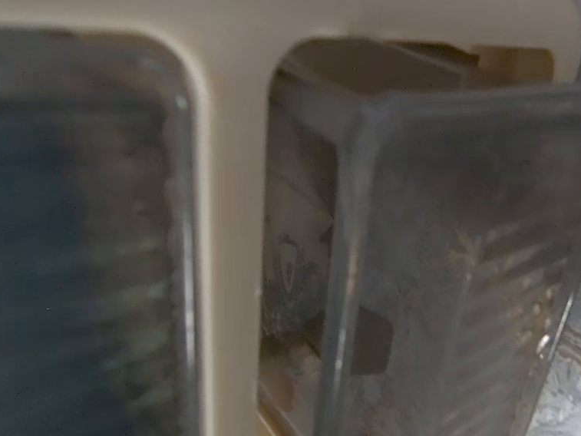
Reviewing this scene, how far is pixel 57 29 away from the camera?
5.9 cm

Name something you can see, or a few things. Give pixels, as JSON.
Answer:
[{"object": "clear drawer", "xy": [469, 273]}]

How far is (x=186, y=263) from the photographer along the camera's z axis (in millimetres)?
72

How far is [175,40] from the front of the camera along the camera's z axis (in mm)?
61

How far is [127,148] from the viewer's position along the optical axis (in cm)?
6.5
